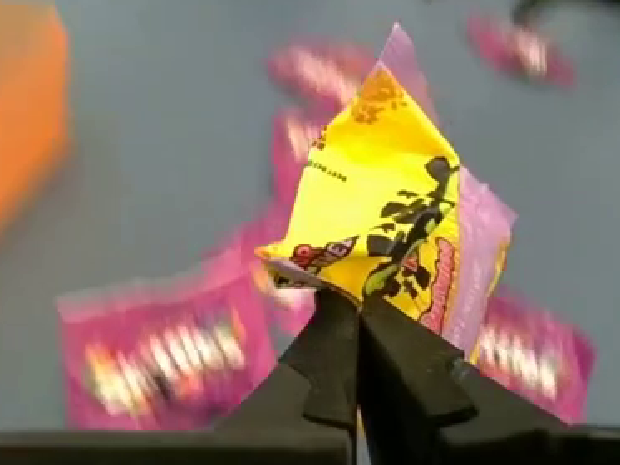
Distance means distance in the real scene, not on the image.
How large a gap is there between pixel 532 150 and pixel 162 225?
0.782 ft

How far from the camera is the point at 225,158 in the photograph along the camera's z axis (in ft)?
0.992

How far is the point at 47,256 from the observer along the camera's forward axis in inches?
9.52

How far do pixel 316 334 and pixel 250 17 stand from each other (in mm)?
375

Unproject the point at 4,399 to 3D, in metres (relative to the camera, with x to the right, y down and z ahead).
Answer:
(-0.114, 0.062, 0.198)

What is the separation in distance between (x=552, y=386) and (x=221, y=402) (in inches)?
5.52

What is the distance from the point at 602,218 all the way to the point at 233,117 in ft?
0.743

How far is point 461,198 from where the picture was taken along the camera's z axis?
11.9cm

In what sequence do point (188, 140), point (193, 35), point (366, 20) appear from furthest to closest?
point (366, 20)
point (193, 35)
point (188, 140)

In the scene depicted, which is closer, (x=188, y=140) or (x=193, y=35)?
(x=188, y=140)

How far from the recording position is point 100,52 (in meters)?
0.351

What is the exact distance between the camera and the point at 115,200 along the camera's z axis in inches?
10.65

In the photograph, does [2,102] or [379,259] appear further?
[2,102]

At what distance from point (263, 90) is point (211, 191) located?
99 mm

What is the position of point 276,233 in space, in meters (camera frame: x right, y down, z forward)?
(-0.017, 0.000, 0.266)

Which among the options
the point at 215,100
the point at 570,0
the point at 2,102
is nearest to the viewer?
the point at 2,102

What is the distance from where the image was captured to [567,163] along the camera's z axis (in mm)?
348

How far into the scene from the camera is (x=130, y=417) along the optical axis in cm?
19.6

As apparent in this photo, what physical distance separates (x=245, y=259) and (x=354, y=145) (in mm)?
147

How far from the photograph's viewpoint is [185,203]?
27.6 centimetres

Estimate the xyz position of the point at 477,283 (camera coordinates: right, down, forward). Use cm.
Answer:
(3.9, 1.2, 12.7)

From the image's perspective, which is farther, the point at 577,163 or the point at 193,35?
the point at 193,35

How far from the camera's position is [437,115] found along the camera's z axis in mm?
360
